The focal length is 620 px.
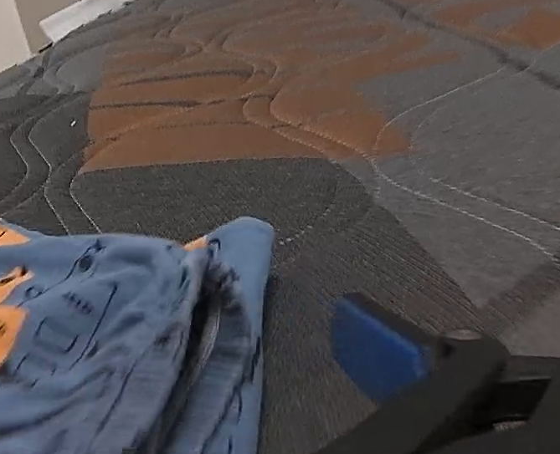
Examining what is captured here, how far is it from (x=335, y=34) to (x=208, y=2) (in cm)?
42.7

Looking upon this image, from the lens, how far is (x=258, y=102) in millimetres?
519

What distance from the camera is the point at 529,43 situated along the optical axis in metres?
0.523

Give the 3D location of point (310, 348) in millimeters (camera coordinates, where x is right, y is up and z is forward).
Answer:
(14, -49, 249)

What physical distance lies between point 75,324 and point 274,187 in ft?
0.613

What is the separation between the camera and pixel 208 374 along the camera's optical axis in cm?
20.1

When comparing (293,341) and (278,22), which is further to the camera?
(278,22)

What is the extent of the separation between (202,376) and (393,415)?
0.130 meters

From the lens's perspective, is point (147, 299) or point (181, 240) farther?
point (181, 240)

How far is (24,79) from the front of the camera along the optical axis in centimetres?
78.1

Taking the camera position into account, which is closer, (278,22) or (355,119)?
(355,119)

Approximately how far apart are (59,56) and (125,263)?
74.5 centimetres

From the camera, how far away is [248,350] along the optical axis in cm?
20.9

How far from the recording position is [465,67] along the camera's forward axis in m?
0.502

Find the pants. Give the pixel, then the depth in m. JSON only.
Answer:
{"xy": [69, 323], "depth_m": 0.219}

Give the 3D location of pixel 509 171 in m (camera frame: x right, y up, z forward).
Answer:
(0.133, 0.028, 0.340)

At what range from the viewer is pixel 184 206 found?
376 mm

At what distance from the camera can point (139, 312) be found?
21.3 cm
